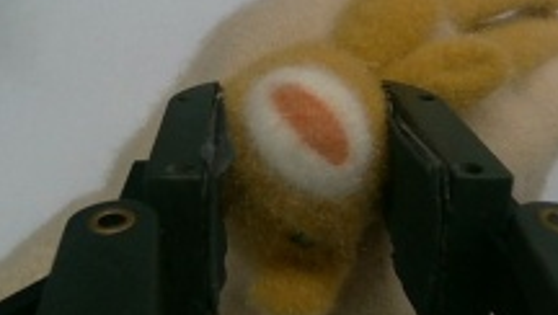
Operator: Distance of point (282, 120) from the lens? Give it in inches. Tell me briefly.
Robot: Along the camera's viewing axis, point (282, 120) is 3.7 inches out.
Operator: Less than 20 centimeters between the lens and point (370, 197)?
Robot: Yes
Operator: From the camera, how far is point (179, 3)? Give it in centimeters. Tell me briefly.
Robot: From the viewpoint of this photo, point (179, 3) is 29.0 centimeters away.
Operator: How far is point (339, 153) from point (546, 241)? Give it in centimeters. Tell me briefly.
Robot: The 3D distance between point (339, 153) and point (546, 241) comes to 3.4 centimeters.
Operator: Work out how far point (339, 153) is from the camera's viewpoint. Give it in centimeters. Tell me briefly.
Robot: Point (339, 153) has a depth from the camera of 9.4 centimeters.
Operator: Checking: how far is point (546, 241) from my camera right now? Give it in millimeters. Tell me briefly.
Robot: Point (546, 241) is at a depth of 70 millimeters.
